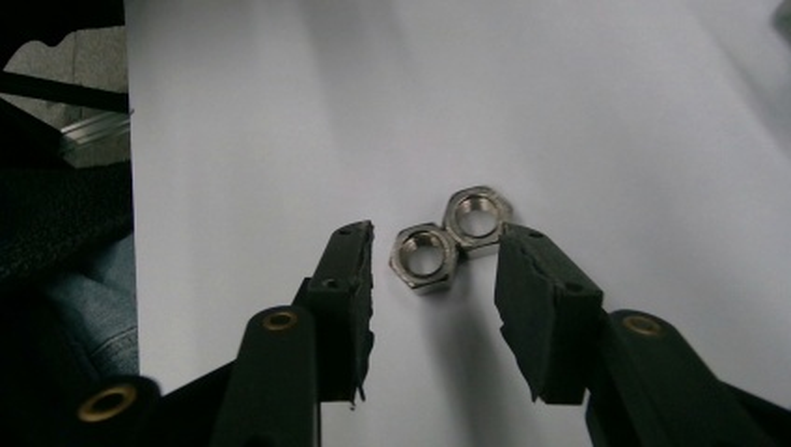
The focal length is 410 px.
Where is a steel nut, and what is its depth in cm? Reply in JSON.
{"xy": [424, 237], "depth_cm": 14.0}
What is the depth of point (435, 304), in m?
0.139
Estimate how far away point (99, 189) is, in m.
0.283
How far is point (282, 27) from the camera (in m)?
0.201
